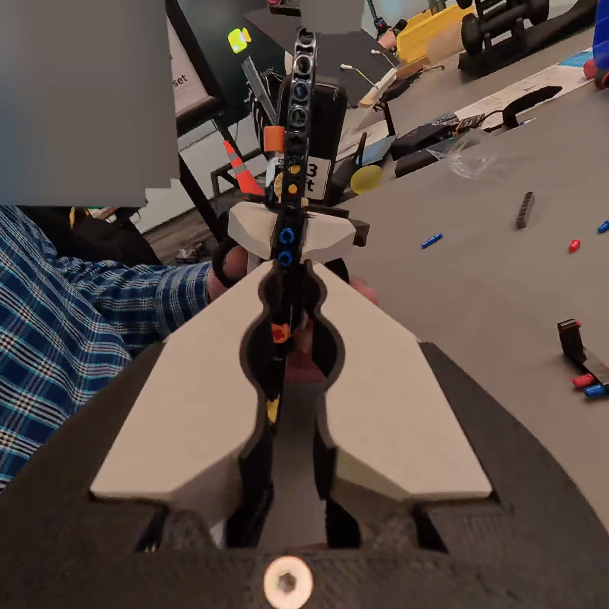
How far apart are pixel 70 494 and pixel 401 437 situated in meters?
0.055

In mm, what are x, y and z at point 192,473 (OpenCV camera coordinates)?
(-18, 27, 65)

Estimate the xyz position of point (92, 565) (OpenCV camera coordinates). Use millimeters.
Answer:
(-28, 35, 54)

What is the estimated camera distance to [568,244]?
32.1cm

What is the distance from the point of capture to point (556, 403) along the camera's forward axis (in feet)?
0.717

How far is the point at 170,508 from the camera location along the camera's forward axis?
0.062 m

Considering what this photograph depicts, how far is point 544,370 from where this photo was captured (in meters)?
0.239

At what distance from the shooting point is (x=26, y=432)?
0.597 feet

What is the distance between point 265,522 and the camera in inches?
9.44

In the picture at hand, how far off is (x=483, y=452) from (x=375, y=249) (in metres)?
0.414

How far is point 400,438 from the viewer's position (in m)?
0.073

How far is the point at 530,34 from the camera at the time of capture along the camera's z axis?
1015 millimetres

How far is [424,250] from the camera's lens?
1.369ft

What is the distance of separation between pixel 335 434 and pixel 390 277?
13.47 inches

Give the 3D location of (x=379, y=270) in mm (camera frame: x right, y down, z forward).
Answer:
(78, -34, 425)
